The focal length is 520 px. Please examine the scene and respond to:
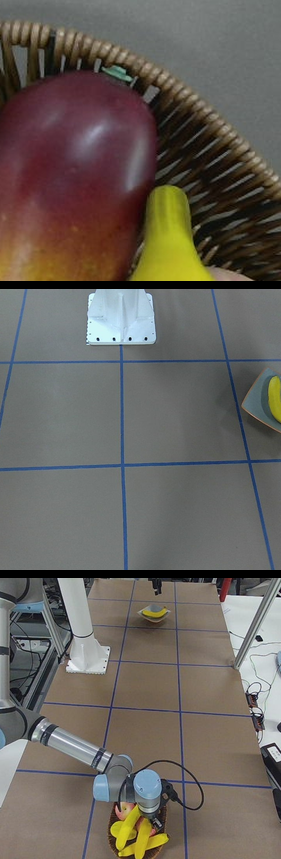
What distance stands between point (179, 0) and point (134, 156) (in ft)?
0.292

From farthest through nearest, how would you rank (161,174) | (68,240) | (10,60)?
(161,174), (10,60), (68,240)

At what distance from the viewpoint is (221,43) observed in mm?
228

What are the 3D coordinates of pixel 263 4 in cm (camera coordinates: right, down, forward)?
(5.4, -6.0, 22.8)

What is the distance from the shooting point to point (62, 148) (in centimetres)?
16.0

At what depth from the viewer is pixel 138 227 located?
0.564 feet

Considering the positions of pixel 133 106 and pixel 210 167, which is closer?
pixel 133 106

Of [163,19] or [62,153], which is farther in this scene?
[163,19]

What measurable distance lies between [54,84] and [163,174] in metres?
0.069

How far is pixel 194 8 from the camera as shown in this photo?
0.738 feet

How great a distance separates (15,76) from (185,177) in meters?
0.077

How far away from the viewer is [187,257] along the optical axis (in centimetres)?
14.5

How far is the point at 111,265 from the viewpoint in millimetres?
166

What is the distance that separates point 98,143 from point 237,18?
0.333 ft

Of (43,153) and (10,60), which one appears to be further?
(10,60)

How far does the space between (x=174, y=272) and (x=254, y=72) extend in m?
0.120

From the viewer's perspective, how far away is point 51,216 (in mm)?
157

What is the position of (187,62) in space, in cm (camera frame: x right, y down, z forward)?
(2.1, -3.4, 22.7)

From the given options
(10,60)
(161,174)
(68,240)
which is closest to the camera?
(68,240)

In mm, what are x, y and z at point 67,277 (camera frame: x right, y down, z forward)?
(-22, 41, 160)

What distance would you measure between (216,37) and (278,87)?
36 mm

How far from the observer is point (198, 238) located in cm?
22.6

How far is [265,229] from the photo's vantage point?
8.10 inches
